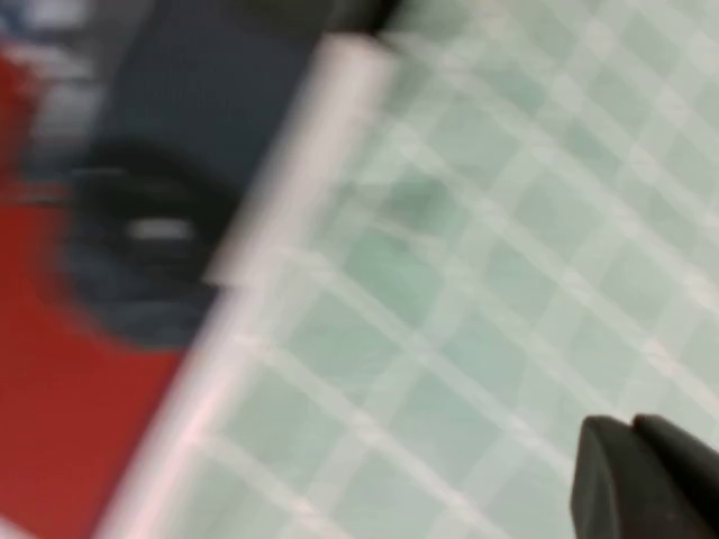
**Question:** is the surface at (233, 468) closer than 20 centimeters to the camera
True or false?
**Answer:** false

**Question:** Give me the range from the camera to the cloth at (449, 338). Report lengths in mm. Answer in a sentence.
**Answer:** The cloth at (449, 338) lies at roughly 287 millimeters from the camera.

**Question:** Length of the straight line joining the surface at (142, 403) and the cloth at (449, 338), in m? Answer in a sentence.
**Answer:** The vector from the surface at (142, 403) to the cloth at (449, 338) has a length of 0.126 meters.

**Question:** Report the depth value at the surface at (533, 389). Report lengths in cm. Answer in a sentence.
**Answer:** In camera coordinates, the surface at (533, 389) has a depth of 29.6 centimeters.

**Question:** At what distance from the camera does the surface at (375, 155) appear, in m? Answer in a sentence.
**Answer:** Looking through the camera, the surface at (375, 155) is about 0.293 meters away.

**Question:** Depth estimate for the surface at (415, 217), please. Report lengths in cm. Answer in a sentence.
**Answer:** From the lens, the surface at (415, 217) is about 29.4 centimeters away.

